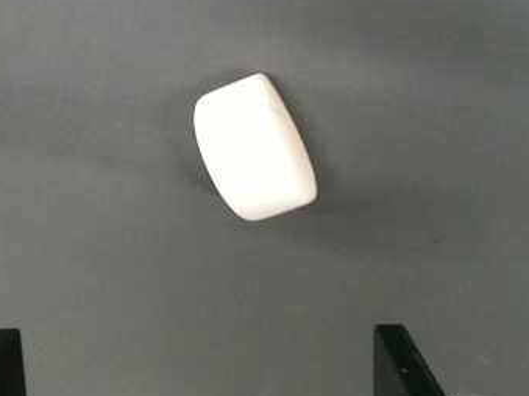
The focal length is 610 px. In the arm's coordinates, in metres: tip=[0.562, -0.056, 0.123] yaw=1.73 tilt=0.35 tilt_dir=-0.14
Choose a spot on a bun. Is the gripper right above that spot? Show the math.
Bun: at (253, 148)
Where the gripper would land: (237, 190)
Gap right in the picture ≈ 0.007 m
Gap up in the picture ≈ 0.017 m
Picture right, in the arm's axes = (cos(yaw), sin(yaw)) = (cos(1.73), sin(1.73)) = (-0.159, 0.987)
Picture up, in the arm's axes = (-sin(yaw), cos(yaw)) = (-0.987, -0.159)
Move = gap right * picture right + gap up * picture up = 0.007 * (-0.159, 0.987) + 0.017 * (-0.987, -0.159) = (-0.018, 0.004) m
Target = tip + move = (0.562, -0.056) + (-0.018, 0.004) = (0.544, -0.052) m
Length of the move = sqrt((-0.018)^2 + 0.004^2) = 0.018 m
Lined up (within 0.02 m)? 0.018 < 0.02, so yes
